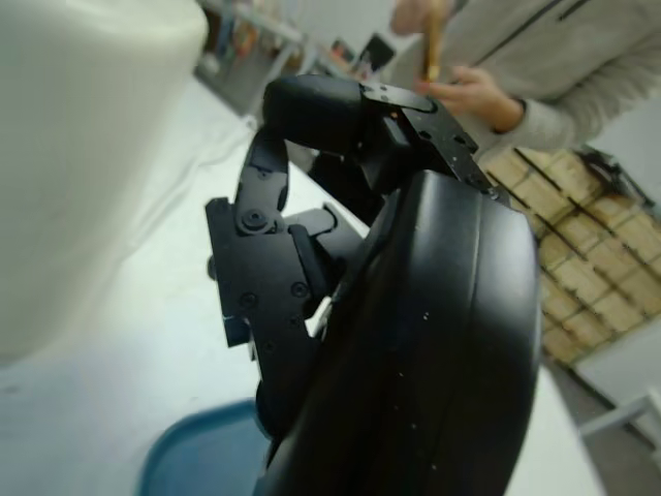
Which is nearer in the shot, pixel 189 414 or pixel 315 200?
pixel 189 414

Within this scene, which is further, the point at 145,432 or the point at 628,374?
the point at 628,374

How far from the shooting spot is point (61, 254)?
11.4 centimetres

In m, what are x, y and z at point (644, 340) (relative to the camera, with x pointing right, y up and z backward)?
(2.887, -0.866, -2.650)

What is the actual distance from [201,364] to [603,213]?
3176 mm

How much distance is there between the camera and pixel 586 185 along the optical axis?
2.369 meters

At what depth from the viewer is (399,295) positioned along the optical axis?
0.057 metres

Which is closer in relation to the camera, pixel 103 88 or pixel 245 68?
pixel 103 88

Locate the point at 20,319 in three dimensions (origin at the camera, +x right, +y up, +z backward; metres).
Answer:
(-0.125, -0.032, -0.127)

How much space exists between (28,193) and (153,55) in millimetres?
55

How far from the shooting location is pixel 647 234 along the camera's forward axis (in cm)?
230.1

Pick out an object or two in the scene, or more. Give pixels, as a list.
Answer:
- toast (436,40)

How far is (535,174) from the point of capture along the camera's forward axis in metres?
2.473

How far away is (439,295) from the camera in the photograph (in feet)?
0.188

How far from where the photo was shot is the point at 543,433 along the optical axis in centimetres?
41.1

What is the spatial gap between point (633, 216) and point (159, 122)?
3.289 metres

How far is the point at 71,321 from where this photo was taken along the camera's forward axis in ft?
0.542

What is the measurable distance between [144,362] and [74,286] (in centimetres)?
6.9
